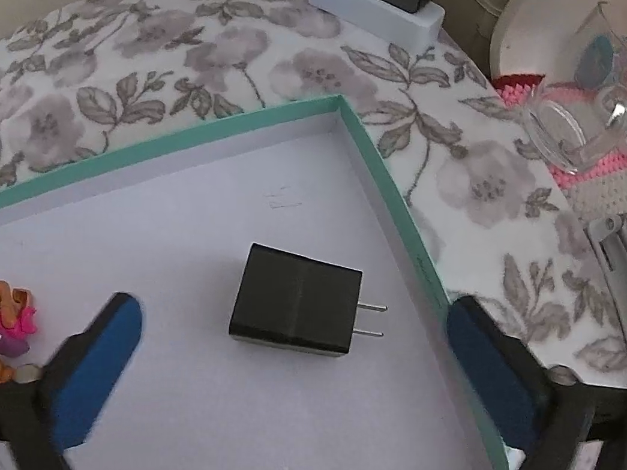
Were the photo reflected across its horizontal midline, where would the tray at (219,440) end up, right or left?
left
If air were blown at the tray at (219,440) from the photo's middle outward, which way would the tray at (219,440) be pushed, right or left?
left
